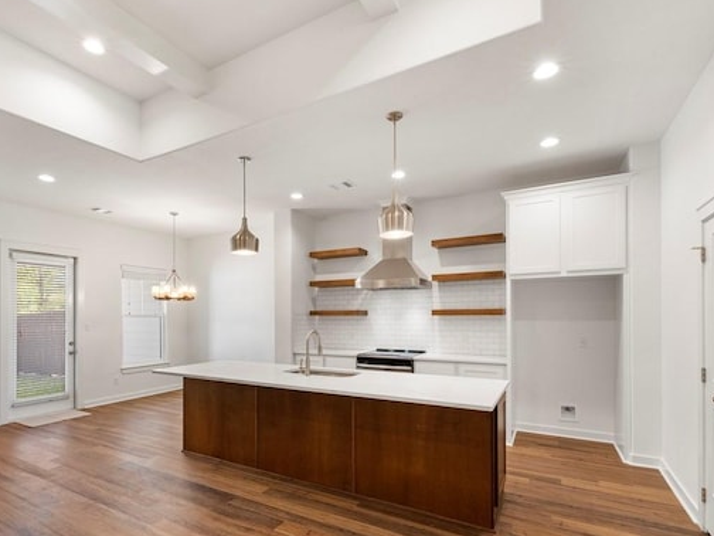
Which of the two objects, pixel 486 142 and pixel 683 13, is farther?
pixel 486 142

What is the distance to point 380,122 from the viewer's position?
3275 millimetres

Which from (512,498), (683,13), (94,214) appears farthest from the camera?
(94,214)

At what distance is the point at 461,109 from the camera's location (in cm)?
313

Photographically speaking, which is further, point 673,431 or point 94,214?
point 94,214

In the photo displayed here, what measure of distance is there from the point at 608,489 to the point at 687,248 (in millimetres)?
1946

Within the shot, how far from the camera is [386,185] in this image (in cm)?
502

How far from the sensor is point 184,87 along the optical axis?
10.5ft

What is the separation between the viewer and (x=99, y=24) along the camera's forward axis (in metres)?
2.42

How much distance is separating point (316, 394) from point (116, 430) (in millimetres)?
3067

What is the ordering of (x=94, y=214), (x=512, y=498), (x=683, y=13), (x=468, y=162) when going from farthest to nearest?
(x=94, y=214) → (x=468, y=162) → (x=512, y=498) → (x=683, y=13)

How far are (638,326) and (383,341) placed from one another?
300cm

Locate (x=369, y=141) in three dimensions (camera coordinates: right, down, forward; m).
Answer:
(0.09, -1.09, 3.63)

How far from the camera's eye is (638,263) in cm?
403

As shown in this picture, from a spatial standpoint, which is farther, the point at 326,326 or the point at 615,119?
the point at 326,326

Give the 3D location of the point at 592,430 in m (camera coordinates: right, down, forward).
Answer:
(2.55, 1.77, 4.76)

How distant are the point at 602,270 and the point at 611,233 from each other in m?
0.36

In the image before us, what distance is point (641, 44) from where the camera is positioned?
2549 millimetres

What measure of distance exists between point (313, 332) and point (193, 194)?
8.55ft

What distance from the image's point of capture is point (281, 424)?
3.51 metres

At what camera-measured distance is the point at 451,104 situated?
9.94ft

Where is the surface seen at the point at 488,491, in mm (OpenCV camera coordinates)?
(833, 1442, 2755)

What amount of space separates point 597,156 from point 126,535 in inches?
201
